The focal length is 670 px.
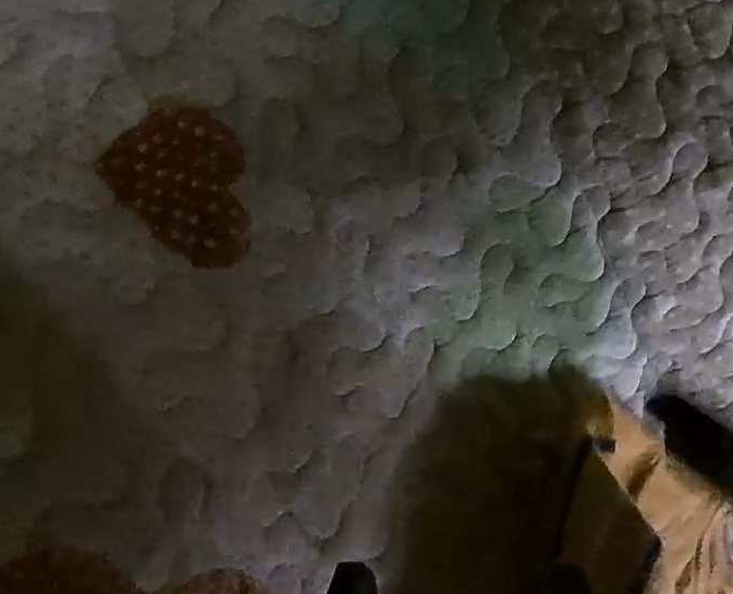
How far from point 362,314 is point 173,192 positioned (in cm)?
7.5

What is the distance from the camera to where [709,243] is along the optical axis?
26.4 cm

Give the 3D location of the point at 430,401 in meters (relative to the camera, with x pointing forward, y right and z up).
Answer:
(0.234, 0.023, -0.037)

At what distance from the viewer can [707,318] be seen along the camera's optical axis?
28.3cm

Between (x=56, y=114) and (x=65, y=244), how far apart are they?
0.032 m

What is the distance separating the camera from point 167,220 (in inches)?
6.52

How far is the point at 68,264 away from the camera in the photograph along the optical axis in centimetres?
14.4

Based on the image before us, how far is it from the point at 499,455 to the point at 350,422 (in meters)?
0.077

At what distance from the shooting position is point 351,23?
0.205 meters

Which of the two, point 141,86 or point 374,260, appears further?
point 374,260

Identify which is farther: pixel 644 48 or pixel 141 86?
pixel 644 48

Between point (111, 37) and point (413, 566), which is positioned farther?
point (413, 566)

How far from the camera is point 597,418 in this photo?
27.7 cm

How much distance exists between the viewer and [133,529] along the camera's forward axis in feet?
0.468

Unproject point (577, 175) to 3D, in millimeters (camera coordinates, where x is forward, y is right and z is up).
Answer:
(246, 79, 48)

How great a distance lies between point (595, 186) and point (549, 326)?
0.199 feet

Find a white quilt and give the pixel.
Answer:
(143, 2)

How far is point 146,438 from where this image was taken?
0.496 ft
